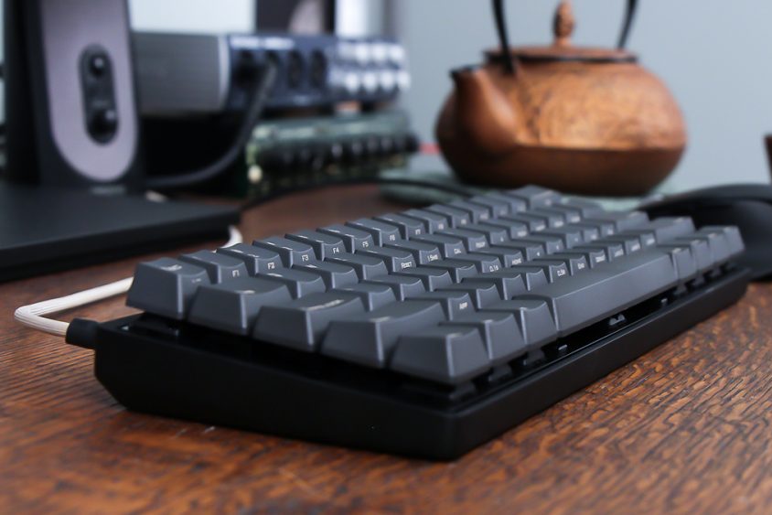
Check which of the gray keycap seen at 605,289 and the keyboard bottom case is farther from the camera.
(1) the keyboard bottom case (2) the gray keycap
2
Identify whichever of point 741,433 and point 25,135 lies farther from the camera.
(1) point 741,433 (2) point 25,135
2
From the camera's point of view, how much farther is point 158,137 than point 62,89?
(1) 25.2 centimeters (2) 50.5 centimeters (3) 12.5 centimeters
3
